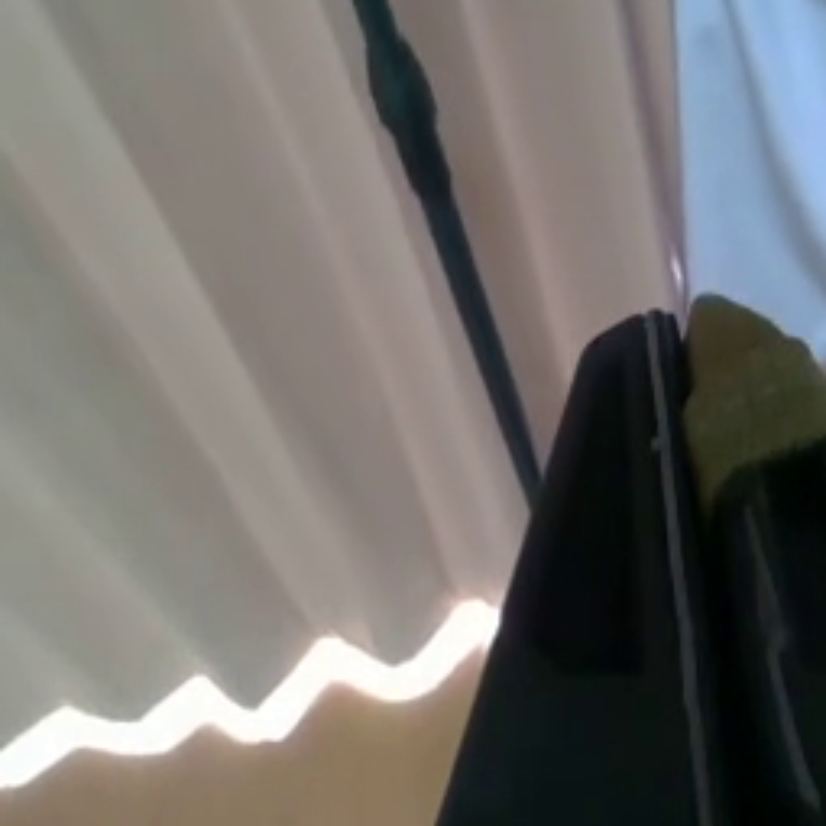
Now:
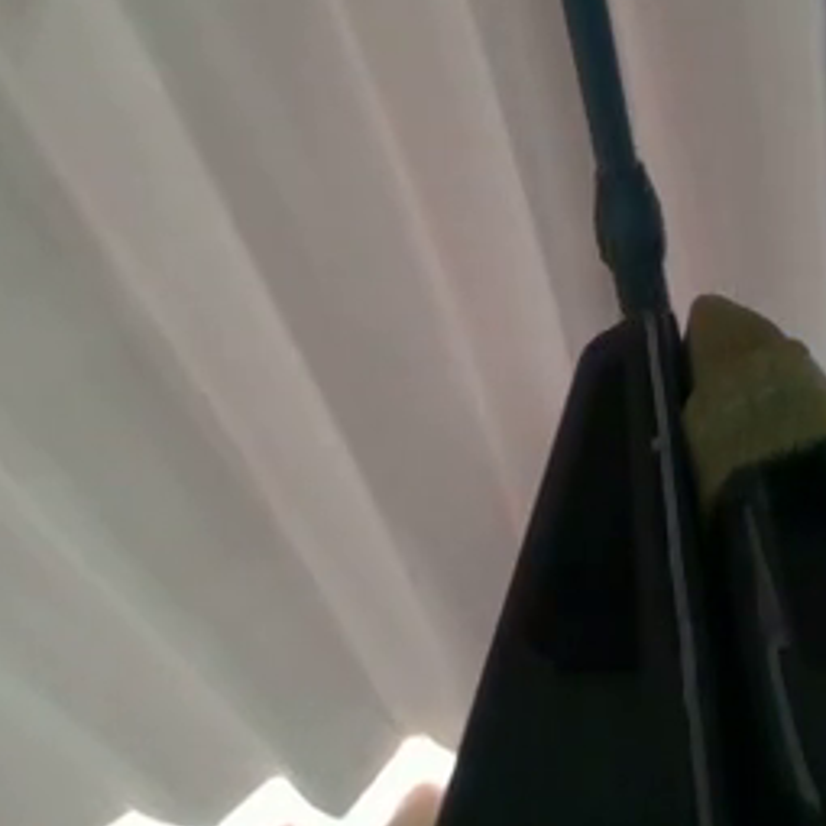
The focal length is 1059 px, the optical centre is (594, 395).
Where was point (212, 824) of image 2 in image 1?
[137, 717]
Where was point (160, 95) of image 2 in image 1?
[26, 5]
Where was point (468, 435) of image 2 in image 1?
[329, 325]
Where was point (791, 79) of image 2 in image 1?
out of view
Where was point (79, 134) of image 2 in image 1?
out of view
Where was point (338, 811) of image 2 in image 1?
[251, 703]
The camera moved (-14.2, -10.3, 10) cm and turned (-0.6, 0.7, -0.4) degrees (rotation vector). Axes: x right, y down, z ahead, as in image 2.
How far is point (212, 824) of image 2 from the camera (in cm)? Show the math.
Match in image 1: (137, 717)
Lens distortion: small
With the camera's turn undone = (137, 717) rotated by (0.6, -0.7, 0.4) degrees = (121, 703)
Parallax in y = 703 - 824 = -121 px
Pixels from centre = 703 - 395 = 308 px
Depth = (focal length * move down - pixels from centre * move ahead) / parallax = (1059 * (-10.3) - 308 * 10) / (-121) = (-10907.7 - 3080) / (-121) = -13987.7 / (-121) = 115.6 cm
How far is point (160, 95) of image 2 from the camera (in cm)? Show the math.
Match in image 1: (26, 5)
Lens distortion: small
With the camera's turn undone = (26, 5) rotated by (0.6, -0.7, 0.4) degrees = (10, -14)
Parallax in x = 10 - 160 = -150 px
Pixels from centre = 10 - 594 = -584 px
Depth = (focal length * move right - pixels from centre * move ahead) / parallax = (1059 * (-14.2) - (-584) * 10) / (-150) = (-15037.8 - (-5840)) / (-150) = -9197.8 / (-150) = 61.3 cm
